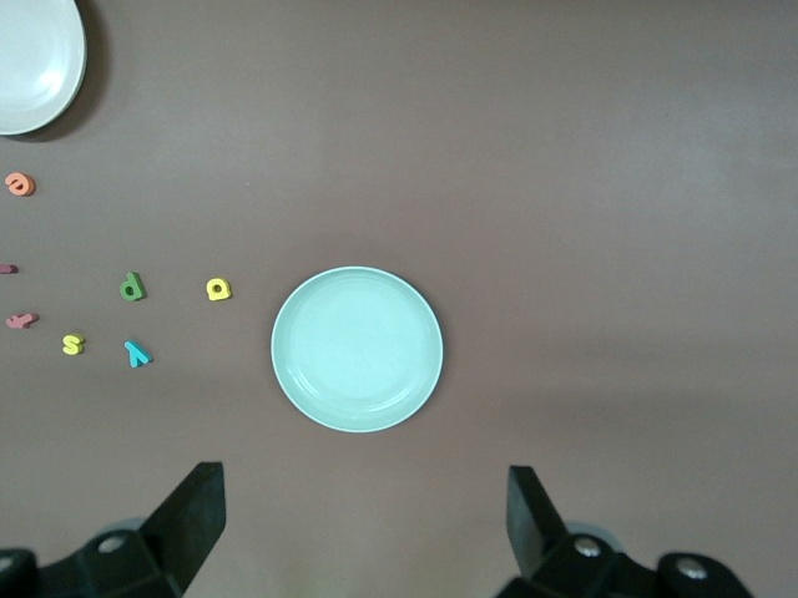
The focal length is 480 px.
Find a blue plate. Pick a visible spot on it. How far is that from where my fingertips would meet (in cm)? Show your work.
Where the fingertips would meet: pixel (370, 476), depth ≈ 16.4 cm
Blue plate: pixel (355, 335), depth ≈ 57.3 cm
Ahead = object depth − fingertip depth = 57.3 − 16.4 = 40.9 cm
Right of the fingertips ≈ -4.4 cm
Down from the fingertips ≈ -1.9 cm
Distance = √(ahead² + right² + down²) = √(40.9² + (-4.4)² + (-1.9)²) = 41.2 cm
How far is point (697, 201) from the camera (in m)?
0.538
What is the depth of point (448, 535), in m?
0.619
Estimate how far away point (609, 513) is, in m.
0.606
